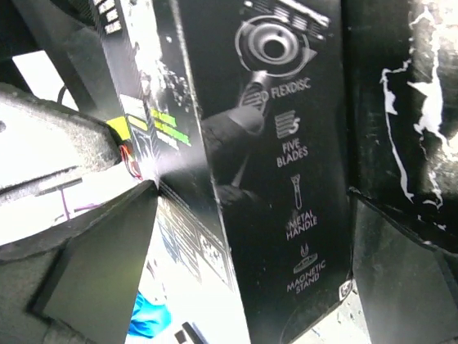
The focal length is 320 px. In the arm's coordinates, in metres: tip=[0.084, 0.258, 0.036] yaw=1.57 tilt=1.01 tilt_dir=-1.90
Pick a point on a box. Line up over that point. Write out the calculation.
Box: pixel (221, 41)
Going straight down, the gripper lands at: (247, 192)
Gap right in the image ≈ 0.022 m (as if seen from straight overhead; perspective puts the point's pixel left of the landing spot)
Gap up in the image ≈ 0.077 m
Image right, in the arm's axes = (cos(yaw), sin(yaw)) = (cos(1.57), sin(1.57)) = (0.001, 1.000)
Image up, in the arm's axes = (-sin(yaw), cos(yaw)) = (-1.000, 0.001)
Move = gap right · image right + gap up · image up = 0.022 · (0.001, 1.000) + 0.077 · (-1.000, 0.001) = (-0.077, 0.022) m
Goal = tip + move = (0.084, 0.258) + (-0.077, 0.022) = (0.007, 0.280) m
Length of the move = √((-0.077)² + 0.022²) = 0.080 m
Lined up already (within 0.02 m)? 0.080 ≥ 0.02, so no
